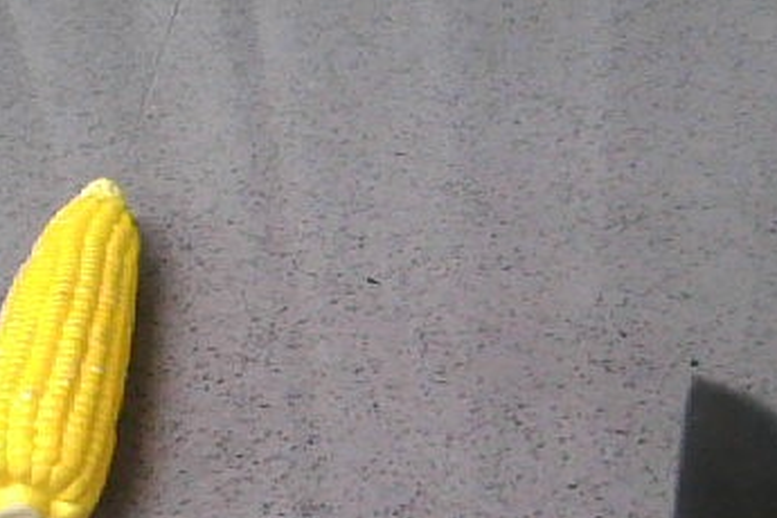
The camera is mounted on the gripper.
Prompt: If the gripper closed right now aiming at the cob, on which side of the cob, from the camera's view, would the gripper close, right or left?
Response: right

Prompt: Pushing it away from the image centre, which direction does the cob go: right or left?
Response: left

